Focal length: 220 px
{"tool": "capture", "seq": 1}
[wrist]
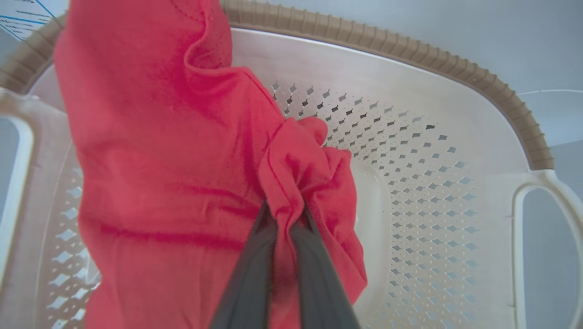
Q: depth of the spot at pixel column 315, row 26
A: ~115 mm
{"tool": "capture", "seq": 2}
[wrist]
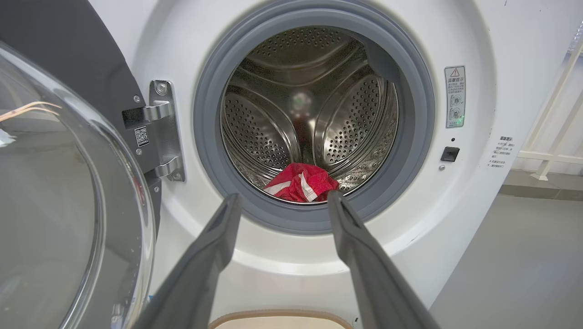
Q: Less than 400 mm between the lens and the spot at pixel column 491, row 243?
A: no
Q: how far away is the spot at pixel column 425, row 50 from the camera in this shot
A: ~247 mm
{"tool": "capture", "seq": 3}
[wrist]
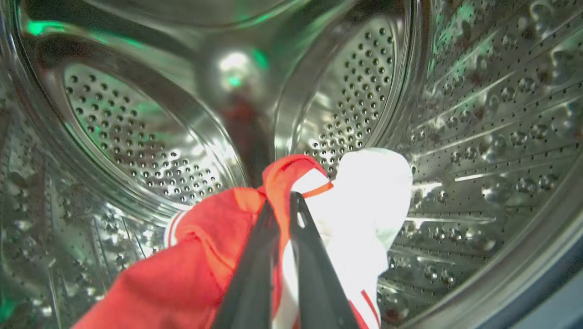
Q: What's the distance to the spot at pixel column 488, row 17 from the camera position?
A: ~219 mm
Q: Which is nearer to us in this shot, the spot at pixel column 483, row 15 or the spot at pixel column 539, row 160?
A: the spot at pixel column 539, row 160
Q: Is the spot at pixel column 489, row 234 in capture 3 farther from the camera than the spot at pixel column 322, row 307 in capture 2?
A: no
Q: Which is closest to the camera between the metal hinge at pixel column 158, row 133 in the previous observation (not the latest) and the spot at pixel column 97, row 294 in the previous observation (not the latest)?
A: the spot at pixel column 97, row 294 in the previous observation (not the latest)
